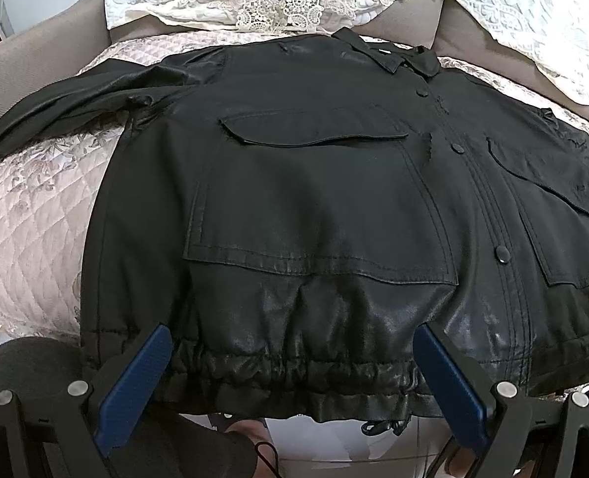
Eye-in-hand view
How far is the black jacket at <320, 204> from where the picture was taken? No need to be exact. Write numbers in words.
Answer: nineteen centimetres
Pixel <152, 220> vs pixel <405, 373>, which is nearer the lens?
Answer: pixel <405, 373>
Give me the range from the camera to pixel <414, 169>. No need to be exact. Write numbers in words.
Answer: twenty-three centimetres
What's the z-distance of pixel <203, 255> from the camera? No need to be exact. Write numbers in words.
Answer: seventeen centimetres
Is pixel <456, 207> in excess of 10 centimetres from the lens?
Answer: yes
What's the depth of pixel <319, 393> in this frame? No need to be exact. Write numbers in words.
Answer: fifteen centimetres
